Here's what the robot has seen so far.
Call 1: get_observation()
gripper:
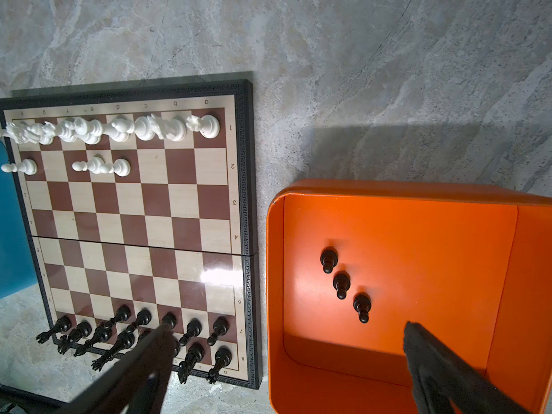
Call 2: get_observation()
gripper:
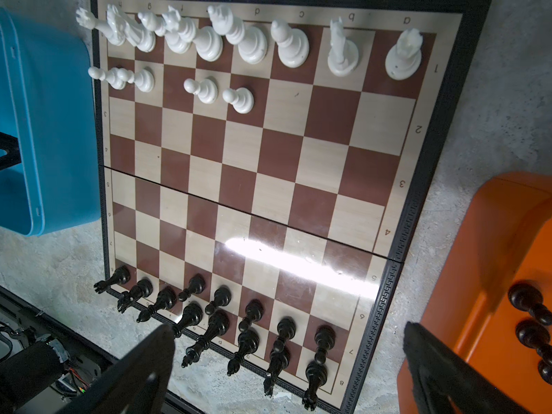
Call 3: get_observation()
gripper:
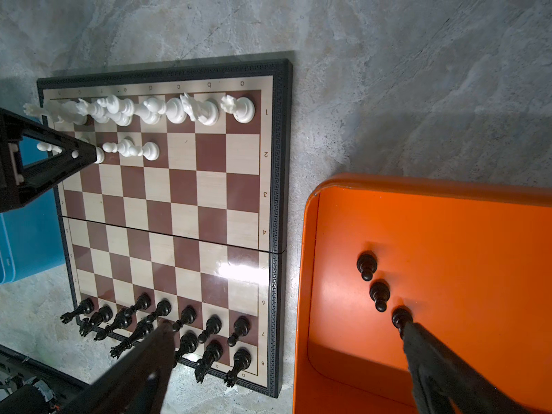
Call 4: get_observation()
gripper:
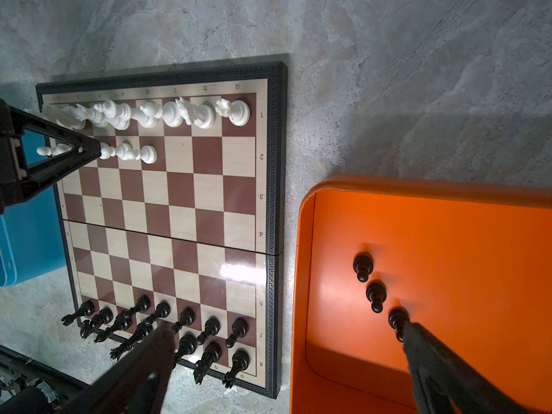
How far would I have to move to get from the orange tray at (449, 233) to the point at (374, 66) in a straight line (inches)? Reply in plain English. Best guess: 4.9 in.
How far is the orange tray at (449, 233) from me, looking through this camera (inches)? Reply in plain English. Maybe 6.4 in.
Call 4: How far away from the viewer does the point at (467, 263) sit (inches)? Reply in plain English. Roughly 6.4 in from the viewpoint.
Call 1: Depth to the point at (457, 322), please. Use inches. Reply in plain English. The point at (457, 322) sits about 7.7 in away.
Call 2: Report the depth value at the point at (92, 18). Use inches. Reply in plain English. The point at (92, 18) sits about 6.9 in away.
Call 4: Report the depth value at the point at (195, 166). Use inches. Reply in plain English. Estimated at 8.5 in.
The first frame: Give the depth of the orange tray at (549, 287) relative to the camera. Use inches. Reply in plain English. 5.4 in, roughly.
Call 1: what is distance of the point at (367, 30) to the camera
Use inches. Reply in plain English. It's 6.8 in away.
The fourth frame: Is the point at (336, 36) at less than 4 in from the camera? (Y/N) N
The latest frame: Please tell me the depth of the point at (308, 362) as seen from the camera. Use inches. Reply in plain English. I'd estimate 8.9 in.
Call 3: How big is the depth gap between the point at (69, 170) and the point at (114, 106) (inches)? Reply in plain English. About 1.2 in.
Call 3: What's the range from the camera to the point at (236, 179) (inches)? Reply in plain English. It's roughly 8.0 in from the lens.
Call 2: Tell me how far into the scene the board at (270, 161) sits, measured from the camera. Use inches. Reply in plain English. That's 6.8 in.
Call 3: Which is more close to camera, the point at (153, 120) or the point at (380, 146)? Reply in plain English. Pretty sure it's the point at (380, 146).
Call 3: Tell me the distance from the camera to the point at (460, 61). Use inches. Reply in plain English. I'd say 5.8 in.
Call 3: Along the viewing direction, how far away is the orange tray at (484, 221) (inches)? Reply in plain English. 6.1 in or so.
